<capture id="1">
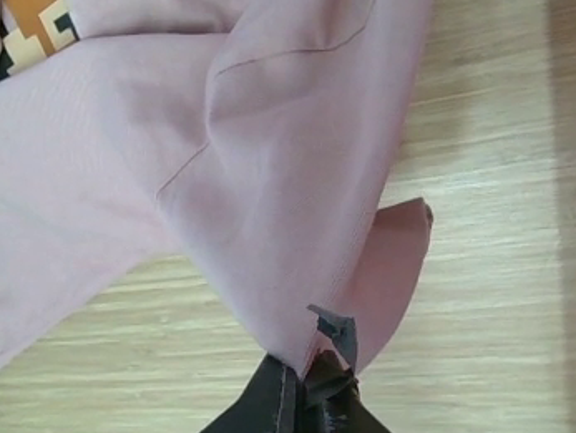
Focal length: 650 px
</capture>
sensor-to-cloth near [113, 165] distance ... 36.7 centimetres
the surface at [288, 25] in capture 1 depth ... 29.8 centimetres
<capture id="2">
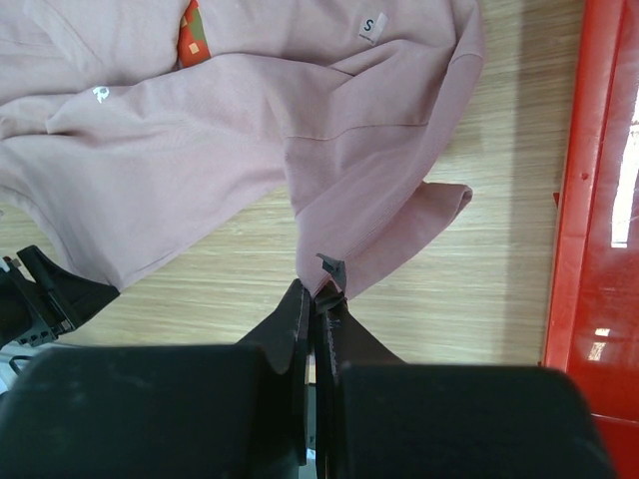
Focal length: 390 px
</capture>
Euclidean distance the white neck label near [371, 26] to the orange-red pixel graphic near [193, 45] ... 14.5 centimetres
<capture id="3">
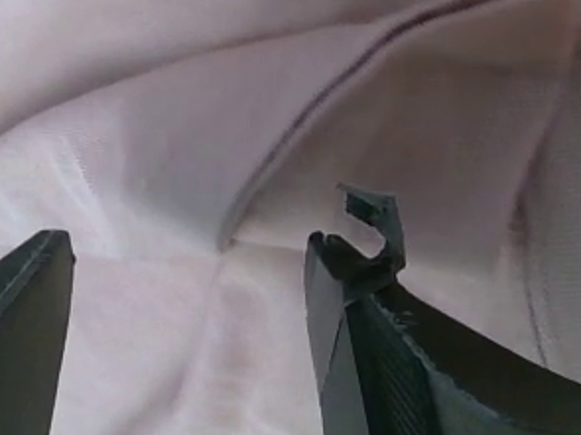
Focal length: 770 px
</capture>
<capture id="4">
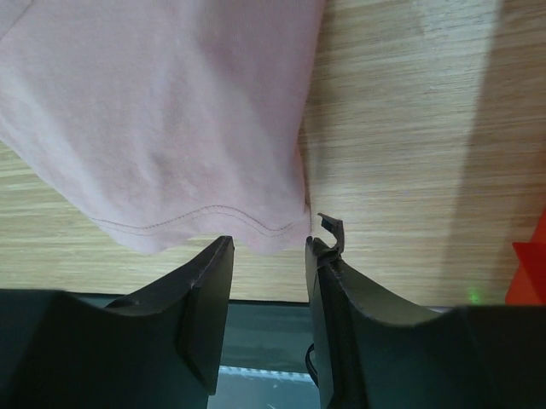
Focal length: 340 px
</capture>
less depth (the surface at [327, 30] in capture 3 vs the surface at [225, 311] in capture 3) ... The surface at [327, 30] in capture 3
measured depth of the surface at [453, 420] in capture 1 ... 35.1 centimetres
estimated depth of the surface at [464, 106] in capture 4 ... 13.5 centimetres
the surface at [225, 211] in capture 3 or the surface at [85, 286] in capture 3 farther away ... The surface at [85, 286] in capture 3
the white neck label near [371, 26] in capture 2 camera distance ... 25.6 centimetres
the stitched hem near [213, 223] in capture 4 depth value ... 19.7 centimetres
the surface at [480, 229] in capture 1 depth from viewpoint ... 31.1 centimetres
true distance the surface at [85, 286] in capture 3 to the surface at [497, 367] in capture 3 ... 17.5 centimetres
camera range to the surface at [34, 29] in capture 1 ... 35.4 centimetres
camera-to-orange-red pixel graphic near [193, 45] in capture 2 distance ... 30.8 centimetres
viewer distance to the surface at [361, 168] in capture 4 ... 16.3 centimetres
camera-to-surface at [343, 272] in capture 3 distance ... 12.6 centimetres
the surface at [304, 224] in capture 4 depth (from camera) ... 18.6 centimetres
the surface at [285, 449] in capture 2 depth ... 6.2 centimetres
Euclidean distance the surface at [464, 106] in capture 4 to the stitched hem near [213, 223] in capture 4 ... 13.9 centimetres
